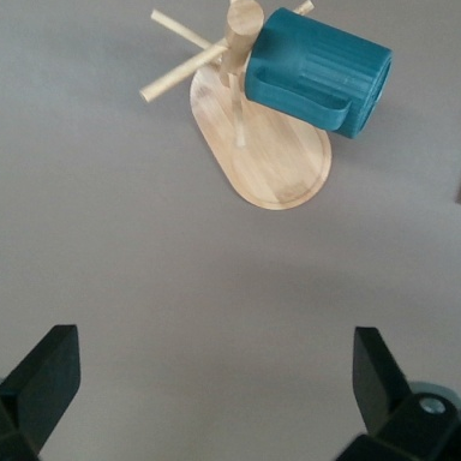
[request] How far away along the pointing direction is the stand at (271, 155) from the gripper fingertips? A rough figure will do. Answer in a sentence.
[reply] The stand at (271, 155) lies ahead of the gripper tips, along the gripper axis, by 44 centimetres.
[request] Tell me the sideways distance I'd have to cover to line up with the stand at (271, 155). A rough figure will do. Answer in a sentence.
[reply] For the fingers to line up with the stand at (271, 155), the hand should shift 4 centimetres to the right.
[request] How much left-right adjustment before the fingers are lined up with the cup at (319, 75)? A rough figure will do. Answer in a sentence.
[reply] The side-to-side move that centers the gripper on the cup at (319, 75) is 7 centimetres to the right.
[request] How far must I push the gripper forward so the fingertips line up with the cup at (319, 75)? A rough figure will do. Answer in a sentence.
[reply] The cup at (319, 75) lies ahead of the gripper tips, along the gripper axis, by 19 centimetres.
